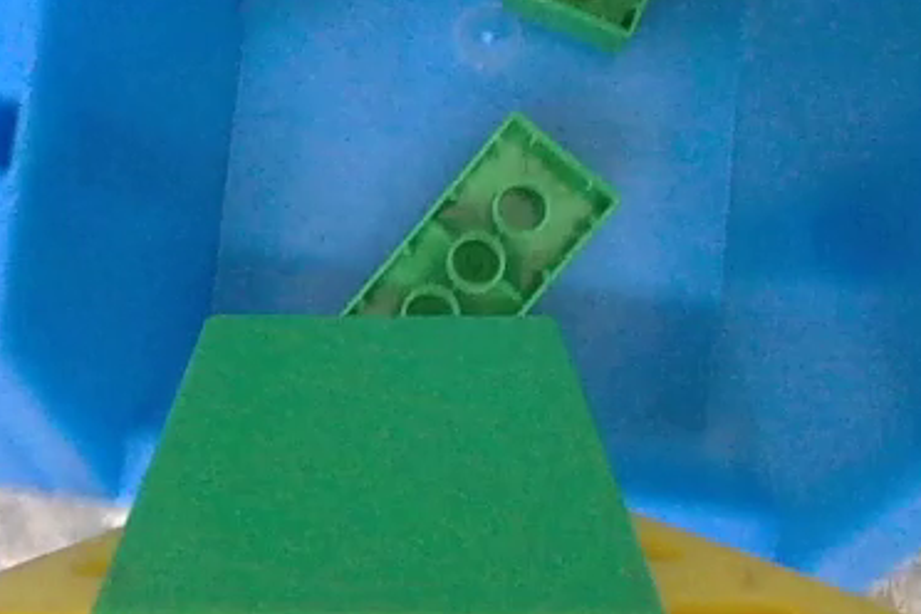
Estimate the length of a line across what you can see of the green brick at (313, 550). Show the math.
Real size ≈ 3.2 cm
Edge pixels: (117, 550), (639, 550)
Size in pixels = 639 − 117 = 522 px
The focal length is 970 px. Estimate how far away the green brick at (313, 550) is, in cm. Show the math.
Distance = focal length × real size ÷ size in pixels = 970 × 3.2 ÷ 522 = 5.9 cm
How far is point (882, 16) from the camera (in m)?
0.163
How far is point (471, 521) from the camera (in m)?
0.061
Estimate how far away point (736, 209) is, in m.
0.229
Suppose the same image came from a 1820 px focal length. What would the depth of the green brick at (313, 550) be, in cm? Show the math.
Distance = focal length × real size ÷ size in pixels = 1820 × 3.2 ÷ 522 = 11.2 cm
